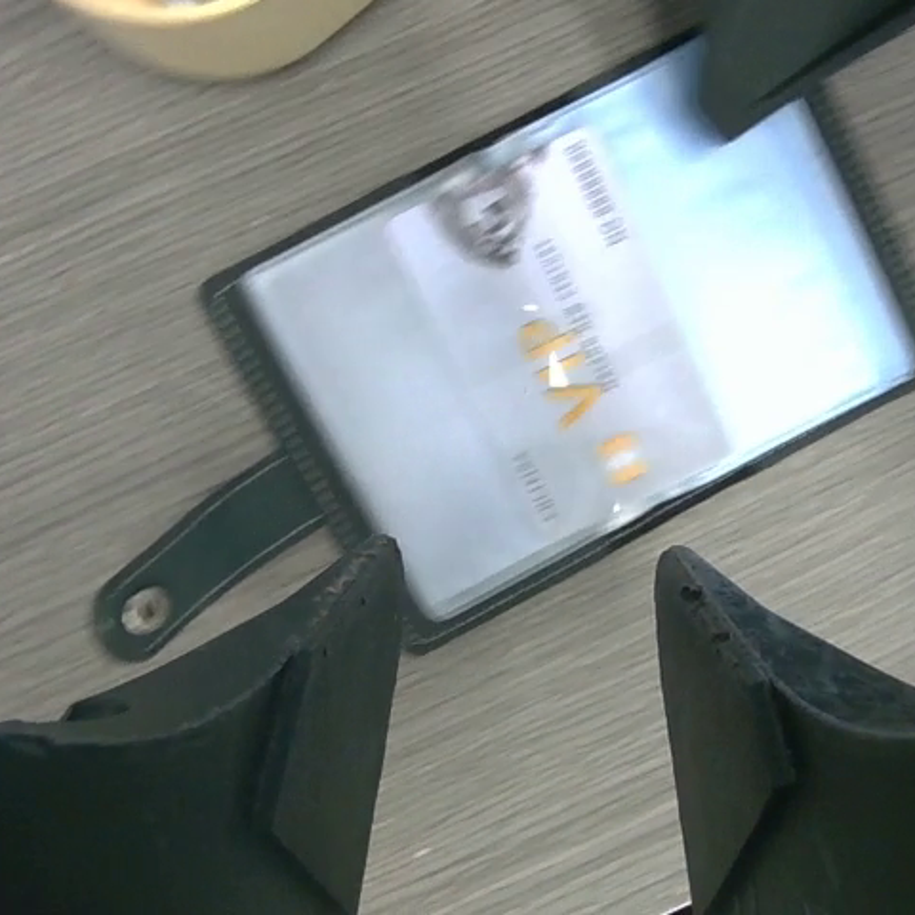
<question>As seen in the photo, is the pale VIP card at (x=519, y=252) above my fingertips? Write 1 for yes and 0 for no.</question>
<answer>1</answer>
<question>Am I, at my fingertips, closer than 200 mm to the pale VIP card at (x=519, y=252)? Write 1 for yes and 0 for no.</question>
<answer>1</answer>
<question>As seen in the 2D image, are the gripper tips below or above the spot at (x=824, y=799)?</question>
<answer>above</answer>
